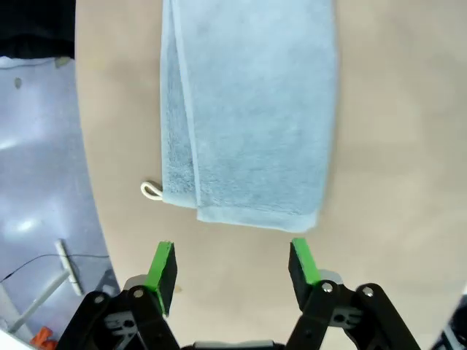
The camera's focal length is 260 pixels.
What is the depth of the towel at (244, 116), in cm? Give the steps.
Real size ≈ 18.9 cm
Edges: (160, 116), (335, 116)
Size in pixels = 335 - 160 = 175 px
Distance = focal length × real size / size in pixels = 260 × 18.9 / 175 = 28.1 cm
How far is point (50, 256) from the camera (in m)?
1.657
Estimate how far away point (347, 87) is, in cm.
24.4
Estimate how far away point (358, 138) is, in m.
0.260
